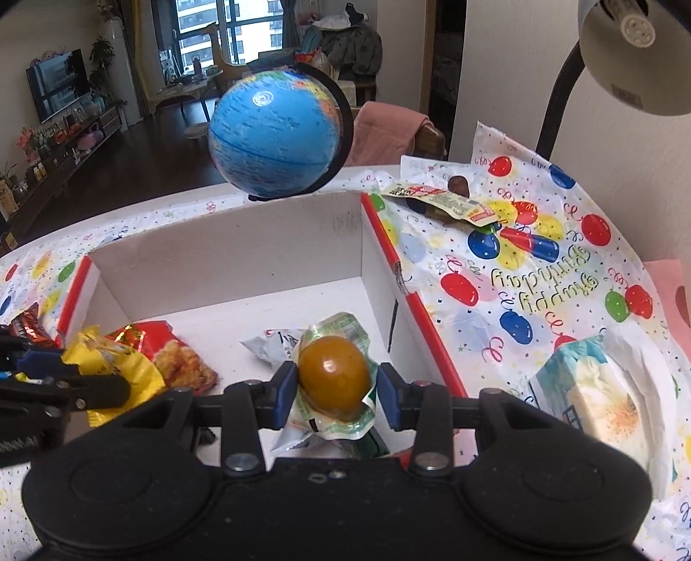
Measured from the camera, the farther of the blue globe at (276, 138) and the flat snack packet at (440, 200) is the flat snack packet.
The point at (147, 119) and the tissue pack at (596, 388) differ in depth, and the closer of them is the tissue pack at (596, 388).
Comparing the point at (204, 194) with the packaged brown egg at (333, 377), the object at greater depth is the point at (204, 194).
A straight line from the packaged brown egg at (333, 377) to the tissue pack at (596, 388) would be 8 inches long.
The blue globe at (276, 138) lies at a distance from the flat snack packet at (440, 200) of about 9 inches.
The image puts the point at (237, 376) at a depth of 11 inches.
With the point at (346, 228) set to zero depth, the point at (505, 123) sits at 15 inches.
